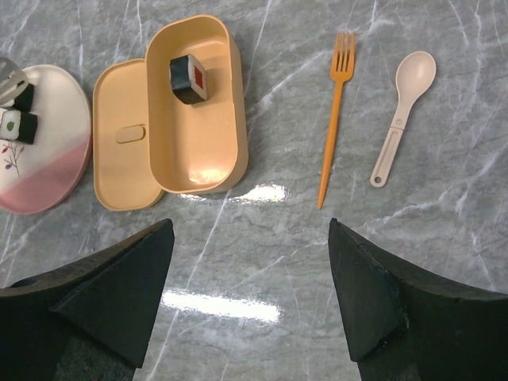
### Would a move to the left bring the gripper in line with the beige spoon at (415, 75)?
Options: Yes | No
No

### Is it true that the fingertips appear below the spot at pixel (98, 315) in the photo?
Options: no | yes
no

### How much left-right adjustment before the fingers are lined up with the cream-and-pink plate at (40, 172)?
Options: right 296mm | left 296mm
left 296mm

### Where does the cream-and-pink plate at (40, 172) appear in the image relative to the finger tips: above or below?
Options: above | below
above

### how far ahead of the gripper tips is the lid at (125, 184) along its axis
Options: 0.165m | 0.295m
0.165m

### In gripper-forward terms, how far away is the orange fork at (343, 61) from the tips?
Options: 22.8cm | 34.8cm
22.8cm

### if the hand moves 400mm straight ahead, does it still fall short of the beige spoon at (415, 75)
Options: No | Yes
No

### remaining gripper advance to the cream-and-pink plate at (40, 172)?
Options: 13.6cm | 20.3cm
20.3cm

